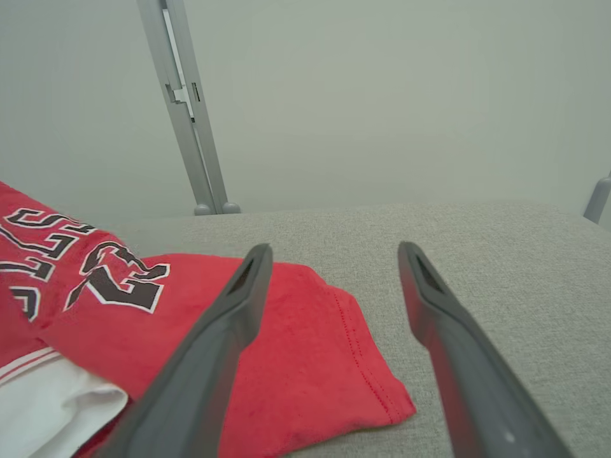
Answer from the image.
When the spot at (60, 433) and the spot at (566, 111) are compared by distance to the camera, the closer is the spot at (60, 433).
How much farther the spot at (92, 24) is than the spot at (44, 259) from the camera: 32.0 centimetres.
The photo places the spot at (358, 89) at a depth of 63.0 centimetres.
